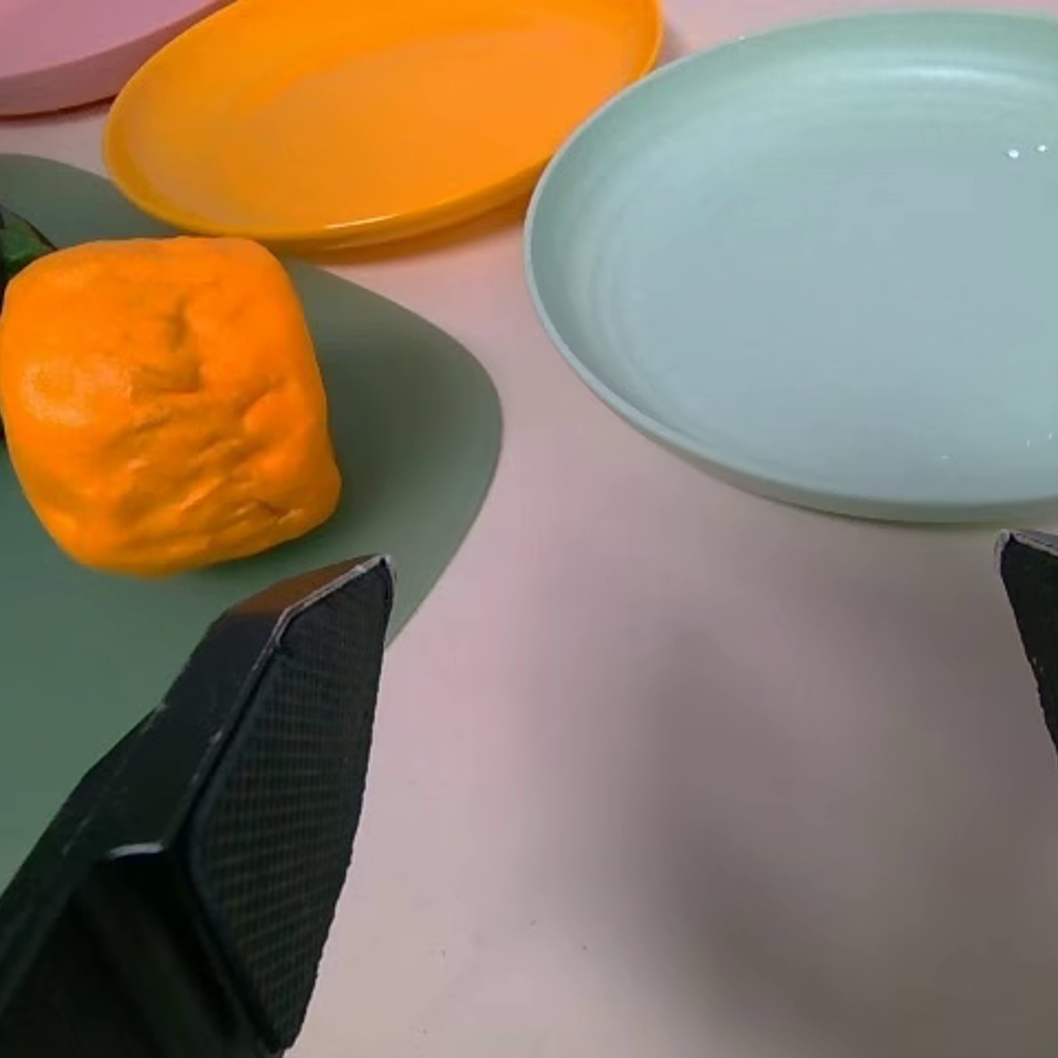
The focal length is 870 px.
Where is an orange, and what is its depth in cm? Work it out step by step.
Location: (166, 404)
Edges: (126, 241), (196, 567)
Apparent size = √((196 - 126)² + (567 - 241)²) = 333 px
Real size ≈ 6.3 cm
Depth = focal length · real size / apparent size = 870 · 6.3 / 333 = 16.5 cm
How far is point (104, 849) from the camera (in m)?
0.06
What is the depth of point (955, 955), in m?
0.13
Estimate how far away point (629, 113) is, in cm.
26.3
